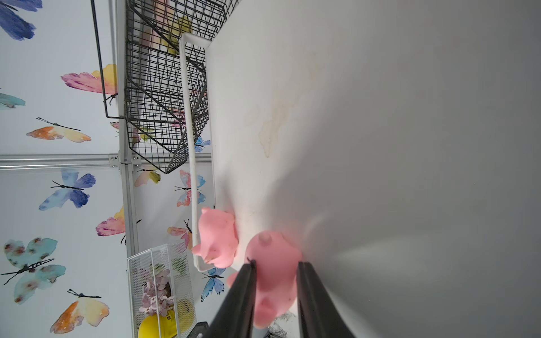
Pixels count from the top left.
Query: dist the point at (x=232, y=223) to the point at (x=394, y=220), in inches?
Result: Around 4.7 inches.
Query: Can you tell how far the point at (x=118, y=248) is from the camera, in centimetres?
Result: Around 61.2 centimetres.
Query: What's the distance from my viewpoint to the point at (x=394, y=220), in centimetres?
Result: Around 6.8 centimetres.
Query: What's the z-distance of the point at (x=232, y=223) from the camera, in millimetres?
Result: Around 156 millimetres.
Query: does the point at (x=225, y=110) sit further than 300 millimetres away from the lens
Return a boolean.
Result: False
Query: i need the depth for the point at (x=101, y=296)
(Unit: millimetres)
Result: Around 557 millimetres.
